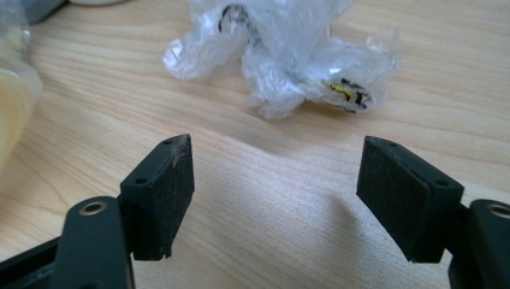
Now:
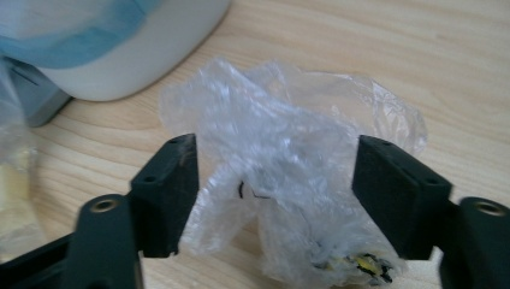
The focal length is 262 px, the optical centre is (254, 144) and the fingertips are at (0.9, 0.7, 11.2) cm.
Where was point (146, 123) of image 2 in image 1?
[139, 20]
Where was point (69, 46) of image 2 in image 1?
out of view
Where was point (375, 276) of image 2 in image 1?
[350, 100]
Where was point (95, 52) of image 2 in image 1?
out of view
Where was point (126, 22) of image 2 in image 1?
out of view
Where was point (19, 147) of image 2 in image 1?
[13, 27]
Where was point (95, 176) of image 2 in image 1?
[88, 58]
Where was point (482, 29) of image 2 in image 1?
out of view
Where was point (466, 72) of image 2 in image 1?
out of view
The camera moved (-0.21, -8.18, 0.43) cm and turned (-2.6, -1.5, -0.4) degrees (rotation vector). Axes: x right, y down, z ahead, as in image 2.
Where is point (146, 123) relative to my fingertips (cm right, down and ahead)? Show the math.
In image 1: (139, 20)
Lens distortion: small
With the camera's turn undone = (139, 20) rotated by (2.6, 1.5, 0.4) degrees = (145, 6)
Parallax in y = 6 - 123 = -117 px
Pixels from centre = 6 - 144 = -138 px
Depth = (focal length × move down - pixels from centre × move ahead) / parallax = (262 × (-8.18) - (-138) × 0.43) / (-117) = (-2143.16 - (-59.34)) / (-117) = -2083.82 / (-117) = 17.8 cm
Right of the camera = (x - centre x) × depth / focal length = (146 - 254) × 17.8 / 262 = -7.3 cm
Down from the camera = (y - centre y) × depth / focal length = (123 - 144) × 17.8 / 262 = -1.4 cm
Offset = (right, down, depth) - fingertips = (-7.3, -1.4, 17.8) - (0.9, 0.7, 11.2) = (-8.2, -2.1, 6.6) cm
Is that point where the fingertips would close? no
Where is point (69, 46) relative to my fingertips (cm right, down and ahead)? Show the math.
In image 1: out of view, so can't triangulate
Depth ≈ 13.5 cm
Right of the camera = (x - centre x) × depth / focal length = (69 - 254) × 13.5 / 262 = -9.5 cm
Down from the camera = (y - centre y) × depth / focal length = (46 - 144) × 13.5 / 262 = -5.0 cm
Offset = (right, down, depth) - fingertips = (-9.5, -5.0, 13.5) - (0.9, 0.7, 11.2) = (-10.4, -5.7, 2.3) cm
Is that point where the fingertips would close? no
